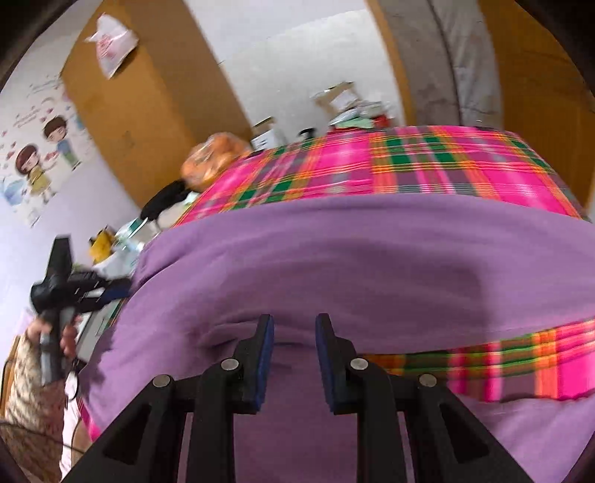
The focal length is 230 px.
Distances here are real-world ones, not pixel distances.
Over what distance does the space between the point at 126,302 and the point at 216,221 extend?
217 mm

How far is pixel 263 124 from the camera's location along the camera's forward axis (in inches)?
49.28

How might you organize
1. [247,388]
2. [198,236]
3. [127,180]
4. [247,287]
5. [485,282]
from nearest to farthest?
[247,388]
[485,282]
[247,287]
[198,236]
[127,180]

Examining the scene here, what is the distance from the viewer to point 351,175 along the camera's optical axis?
31.5 centimetres

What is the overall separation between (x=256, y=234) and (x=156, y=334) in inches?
6.89

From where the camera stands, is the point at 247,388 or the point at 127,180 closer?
the point at 247,388

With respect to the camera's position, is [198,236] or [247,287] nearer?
[247,287]

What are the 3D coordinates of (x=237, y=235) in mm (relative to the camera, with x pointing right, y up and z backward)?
(-75, 34, -294)

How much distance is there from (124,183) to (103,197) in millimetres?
182

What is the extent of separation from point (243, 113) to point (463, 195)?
4.782 ft

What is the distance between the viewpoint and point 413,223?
8.00 inches

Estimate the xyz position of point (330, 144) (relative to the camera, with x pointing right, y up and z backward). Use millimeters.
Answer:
(75, 250, -439)

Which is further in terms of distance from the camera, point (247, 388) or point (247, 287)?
point (247, 287)

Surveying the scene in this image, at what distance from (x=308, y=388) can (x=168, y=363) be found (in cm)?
15.0

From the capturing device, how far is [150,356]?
0.206 m

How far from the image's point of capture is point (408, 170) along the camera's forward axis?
0.278 metres

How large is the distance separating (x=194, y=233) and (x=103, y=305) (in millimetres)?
207

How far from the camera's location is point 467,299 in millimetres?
136

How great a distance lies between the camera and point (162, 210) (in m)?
0.759

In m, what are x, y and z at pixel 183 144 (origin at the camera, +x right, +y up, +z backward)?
(-0.526, 0.551, -0.886)

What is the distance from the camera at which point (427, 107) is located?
42.17 inches

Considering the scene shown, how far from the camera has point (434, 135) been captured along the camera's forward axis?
334 mm

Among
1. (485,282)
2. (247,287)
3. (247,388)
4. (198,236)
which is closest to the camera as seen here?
(247,388)
